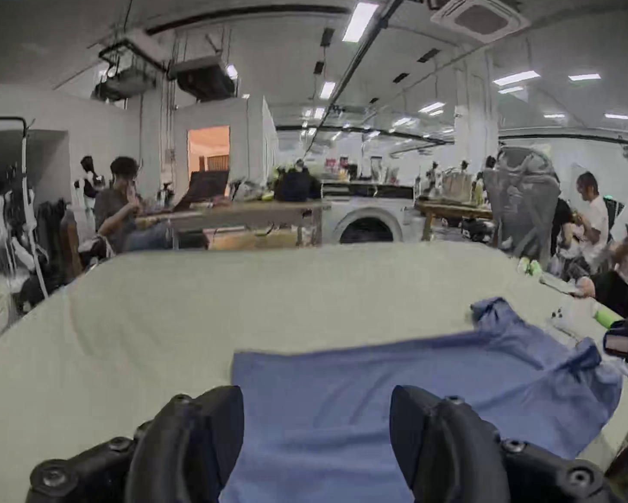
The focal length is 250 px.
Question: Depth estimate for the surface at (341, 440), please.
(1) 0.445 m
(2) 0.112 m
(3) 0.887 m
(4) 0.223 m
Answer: (4) 0.223 m

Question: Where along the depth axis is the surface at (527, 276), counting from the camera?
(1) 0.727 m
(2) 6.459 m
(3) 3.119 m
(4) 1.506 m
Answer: (1) 0.727 m

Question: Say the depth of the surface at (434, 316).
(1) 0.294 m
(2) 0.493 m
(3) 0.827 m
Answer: (2) 0.493 m

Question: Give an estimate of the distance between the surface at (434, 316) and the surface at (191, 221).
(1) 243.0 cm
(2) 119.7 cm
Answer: (2) 119.7 cm

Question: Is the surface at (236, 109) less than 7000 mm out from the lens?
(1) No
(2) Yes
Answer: (2) Yes

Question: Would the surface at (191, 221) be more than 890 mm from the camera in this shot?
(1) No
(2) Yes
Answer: (2) Yes

